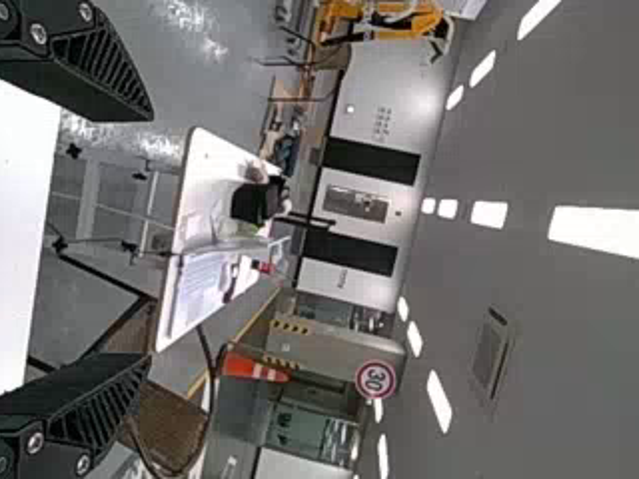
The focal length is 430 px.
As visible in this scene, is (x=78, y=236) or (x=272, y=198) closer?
(x=78, y=236)

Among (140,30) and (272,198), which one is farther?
(140,30)

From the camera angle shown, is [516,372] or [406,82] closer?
[516,372]

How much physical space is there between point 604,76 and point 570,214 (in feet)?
3.517

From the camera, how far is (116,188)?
6.790 ft

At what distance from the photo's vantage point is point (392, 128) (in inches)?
357.12

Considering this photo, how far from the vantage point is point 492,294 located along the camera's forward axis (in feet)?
14.780

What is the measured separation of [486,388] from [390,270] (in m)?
5.213

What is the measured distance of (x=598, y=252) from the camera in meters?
2.862

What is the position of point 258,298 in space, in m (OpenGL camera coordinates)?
(-0.992, -0.958, -7.004)

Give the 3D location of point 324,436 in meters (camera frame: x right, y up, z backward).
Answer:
(0.102, -4.287, -9.397)

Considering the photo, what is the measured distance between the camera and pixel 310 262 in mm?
9208

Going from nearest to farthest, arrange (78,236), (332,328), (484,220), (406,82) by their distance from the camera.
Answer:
(78,236)
(484,220)
(332,328)
(406,82)

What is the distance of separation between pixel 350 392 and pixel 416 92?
258.16 inches

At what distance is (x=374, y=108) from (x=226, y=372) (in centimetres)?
639.5

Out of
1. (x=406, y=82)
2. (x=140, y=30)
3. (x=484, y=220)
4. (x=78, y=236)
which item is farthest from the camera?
(x=406, y=82)

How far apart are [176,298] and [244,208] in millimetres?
471

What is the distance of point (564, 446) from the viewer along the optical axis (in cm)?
276.5

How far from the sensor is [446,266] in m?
6.443

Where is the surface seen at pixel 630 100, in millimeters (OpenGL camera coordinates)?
(2049, 918, -2878)

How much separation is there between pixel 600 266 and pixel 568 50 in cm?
231.2

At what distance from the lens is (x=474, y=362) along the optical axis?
4.536m

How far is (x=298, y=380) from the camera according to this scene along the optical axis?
9.371 metres
